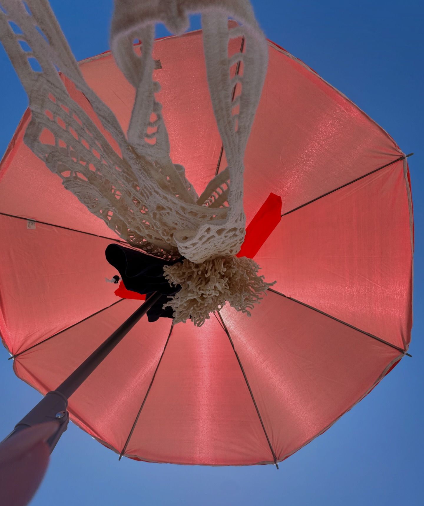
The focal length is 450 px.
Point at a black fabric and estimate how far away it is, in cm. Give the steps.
Location: (143, 276)
Edges: (114, 244), (172, 316)
Apparent span = √((172 − 114)² + (316 − 244)²) = 92 px
True span ≈ 30.0 cm
Depth = focal length × true span ÷ apparent span = 450 × 30.0 ÷ 92 = 146.7 cm
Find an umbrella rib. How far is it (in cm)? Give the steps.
Location: (250, 391)
Edges: (218, 311), (277, 468)
Apparent span = √((277 − 218)² + (468 − 311)²) = 168 px
True span ≈ 73.3 cm
Depth = focal length × true span ÷ apparent span = 450 × 73.3 ÷ 168 = 196.3 cm
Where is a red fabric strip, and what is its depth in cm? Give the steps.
Location: (251, 237)
Edges: (122, 298), (280, 214)
Apparent span = √((280 − 122)² + (298 − 214)²) = 179 px
True span ≈ 62.7 cm
Depth = focal length × true span ÷ apparent span = 450 × 62.7 ÷ 179 = 157.6 cm
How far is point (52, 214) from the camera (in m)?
1.846
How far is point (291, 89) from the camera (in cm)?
154.0
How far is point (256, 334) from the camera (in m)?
1.924
